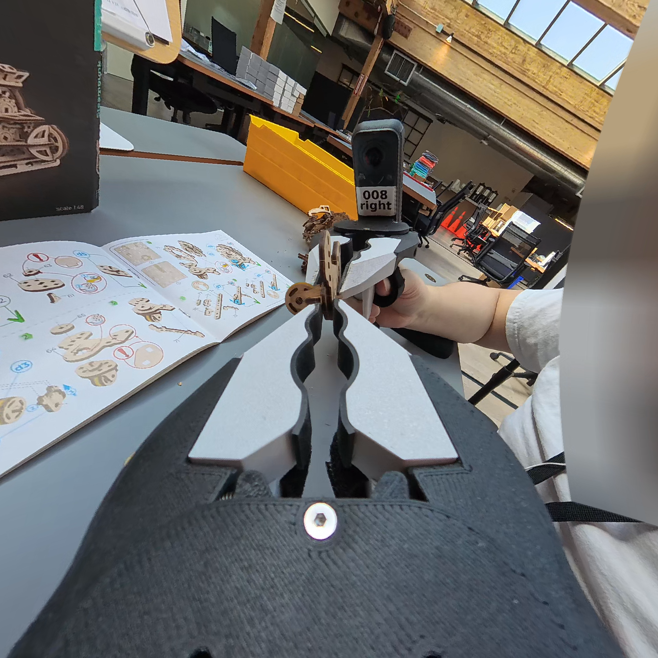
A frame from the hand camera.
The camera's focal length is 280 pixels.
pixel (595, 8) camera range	278.6 centimeters
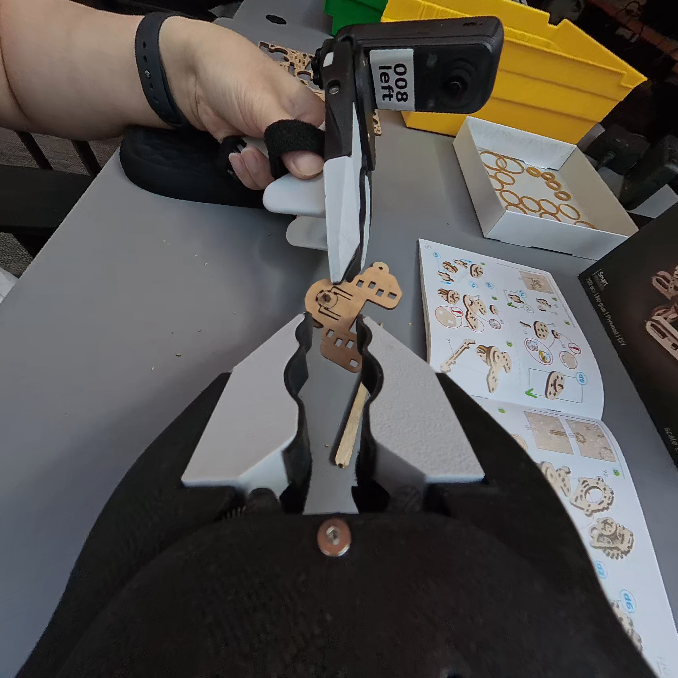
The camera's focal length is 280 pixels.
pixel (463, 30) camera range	16.7 centimeters
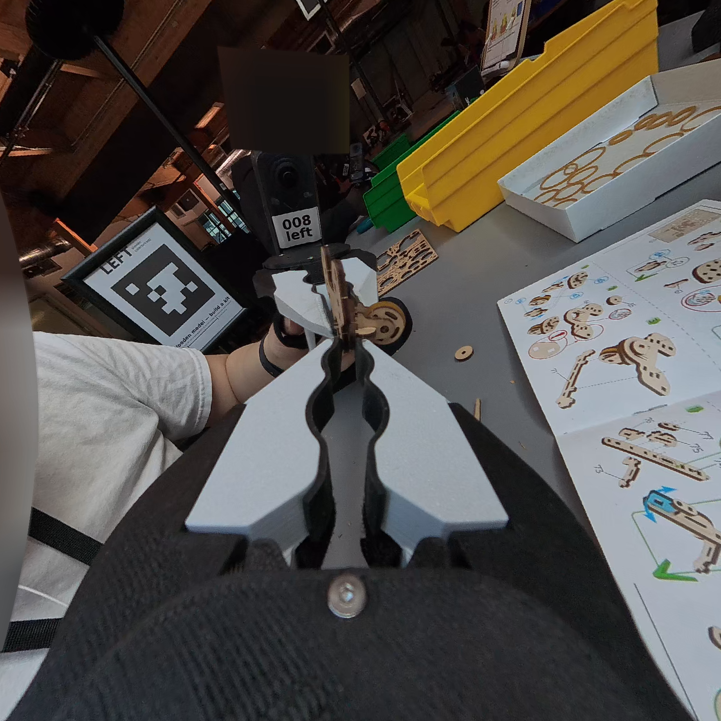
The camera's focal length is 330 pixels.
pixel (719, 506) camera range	11.6 centimeters
